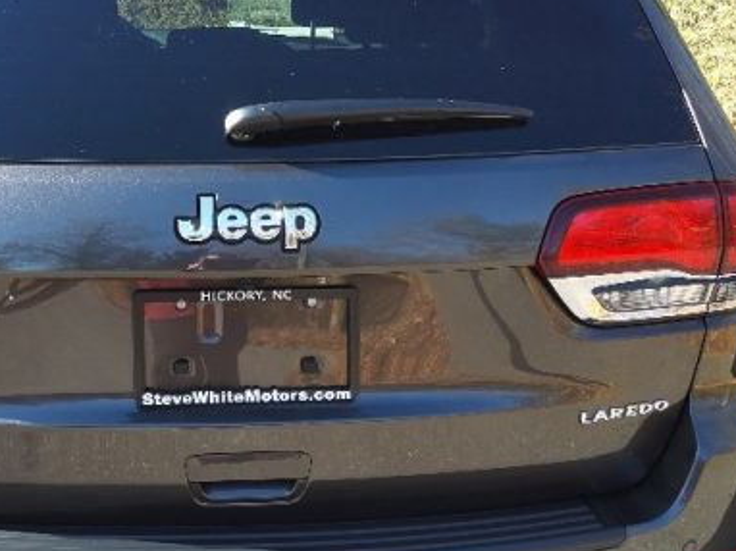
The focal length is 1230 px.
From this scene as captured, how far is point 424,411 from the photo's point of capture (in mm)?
2154

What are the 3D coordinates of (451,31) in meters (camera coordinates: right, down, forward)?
(0.15, -0.45, 2.29)

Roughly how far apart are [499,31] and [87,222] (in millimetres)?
840

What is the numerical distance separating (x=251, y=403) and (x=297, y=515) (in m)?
0.22

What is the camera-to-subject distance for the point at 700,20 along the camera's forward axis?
46.9 feet

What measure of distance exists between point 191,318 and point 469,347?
0.49 meters

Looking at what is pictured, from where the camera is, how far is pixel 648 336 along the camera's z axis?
2242 mm

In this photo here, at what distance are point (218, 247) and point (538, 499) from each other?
76cm

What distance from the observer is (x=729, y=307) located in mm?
2321

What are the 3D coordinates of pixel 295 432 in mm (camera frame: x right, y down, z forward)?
(-125, 269, 2107)

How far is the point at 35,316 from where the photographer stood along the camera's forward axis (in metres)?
2.01

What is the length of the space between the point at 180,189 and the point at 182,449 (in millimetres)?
444

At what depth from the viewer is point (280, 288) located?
2.07 meters

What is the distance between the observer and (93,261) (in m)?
1.99

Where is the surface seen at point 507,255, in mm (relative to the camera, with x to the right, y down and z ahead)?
(236, -35, 2137)

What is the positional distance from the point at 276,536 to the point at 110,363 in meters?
0.42

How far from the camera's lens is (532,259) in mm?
2154

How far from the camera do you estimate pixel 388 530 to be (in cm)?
216
